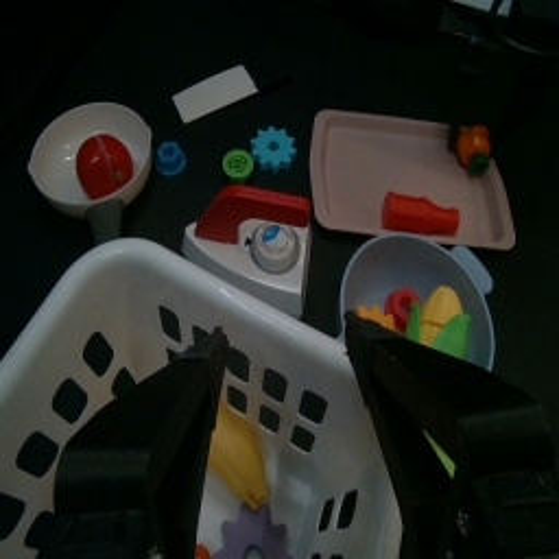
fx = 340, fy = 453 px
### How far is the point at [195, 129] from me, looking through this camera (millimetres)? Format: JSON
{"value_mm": 389}

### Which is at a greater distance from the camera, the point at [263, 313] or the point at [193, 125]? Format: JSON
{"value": "point at [193, 125]"}

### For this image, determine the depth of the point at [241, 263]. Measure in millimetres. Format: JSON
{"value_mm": 286}

